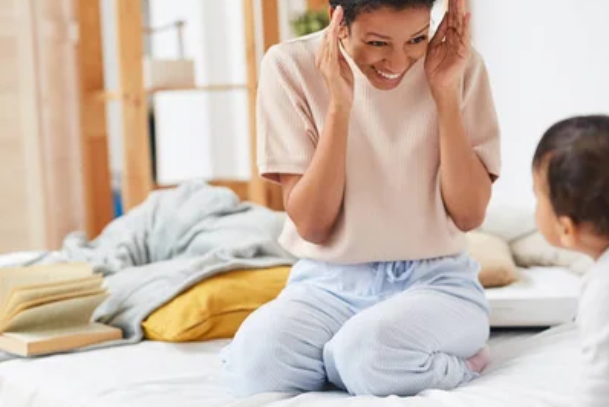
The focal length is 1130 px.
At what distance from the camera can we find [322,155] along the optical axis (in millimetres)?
1881

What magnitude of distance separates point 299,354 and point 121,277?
88 centimetres

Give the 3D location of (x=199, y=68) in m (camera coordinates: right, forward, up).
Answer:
(-0.45, 4.85, 0.58)

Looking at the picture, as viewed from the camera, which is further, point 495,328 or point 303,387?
point 495,328

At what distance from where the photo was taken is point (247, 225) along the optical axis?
2.71 metres

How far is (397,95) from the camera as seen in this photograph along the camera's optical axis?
1966 millimetres

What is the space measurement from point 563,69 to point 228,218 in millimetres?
960

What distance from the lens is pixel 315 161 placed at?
1.89 metres

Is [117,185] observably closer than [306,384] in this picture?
No

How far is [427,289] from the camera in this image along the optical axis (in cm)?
191

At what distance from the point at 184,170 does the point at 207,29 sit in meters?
0.62

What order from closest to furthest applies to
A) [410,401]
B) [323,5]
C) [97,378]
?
[410,401] → [97,378] → [323,5]

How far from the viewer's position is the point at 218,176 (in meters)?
4.79

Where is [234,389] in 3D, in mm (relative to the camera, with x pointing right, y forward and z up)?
(-117, 1899, -312)

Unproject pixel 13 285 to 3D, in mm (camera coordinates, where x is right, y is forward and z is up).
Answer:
(-616, 2380, -173)

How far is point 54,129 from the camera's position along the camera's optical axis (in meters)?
4.07

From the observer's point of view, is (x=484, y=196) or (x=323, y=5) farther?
(x=323, y=5)

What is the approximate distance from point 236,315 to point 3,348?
0.49m

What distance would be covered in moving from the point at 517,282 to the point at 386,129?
0.68 meters

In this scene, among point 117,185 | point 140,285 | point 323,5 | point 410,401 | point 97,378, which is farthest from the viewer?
point 117,185

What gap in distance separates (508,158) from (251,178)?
1044 millimetres

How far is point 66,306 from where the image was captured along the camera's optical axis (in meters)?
2.36

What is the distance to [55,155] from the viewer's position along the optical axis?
4.09 meters
